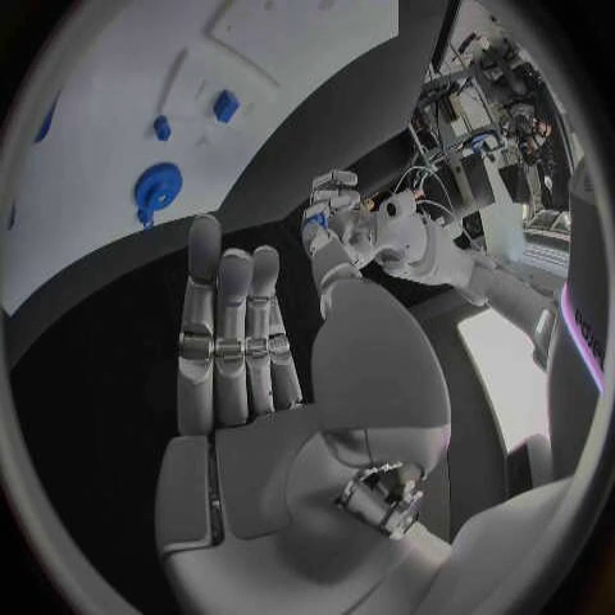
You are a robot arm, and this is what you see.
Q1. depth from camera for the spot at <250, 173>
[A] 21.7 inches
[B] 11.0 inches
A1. [B]

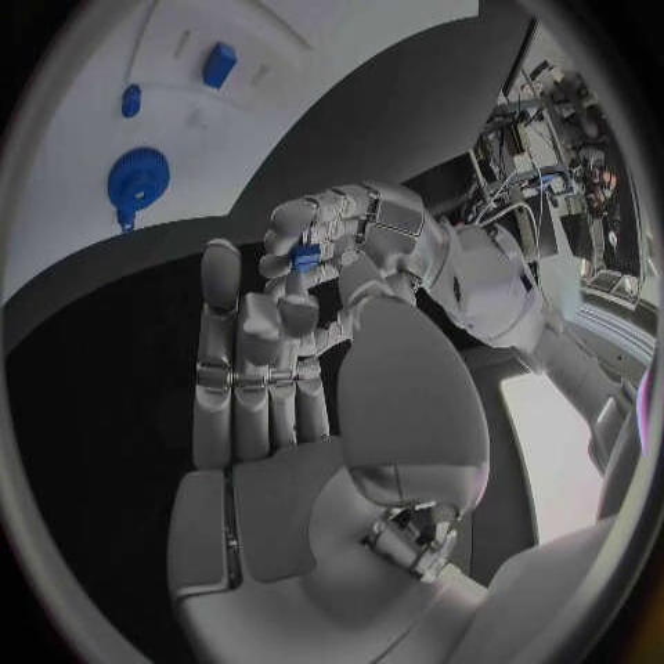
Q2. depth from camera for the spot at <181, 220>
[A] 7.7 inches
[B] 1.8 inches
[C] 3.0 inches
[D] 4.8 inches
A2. [A]

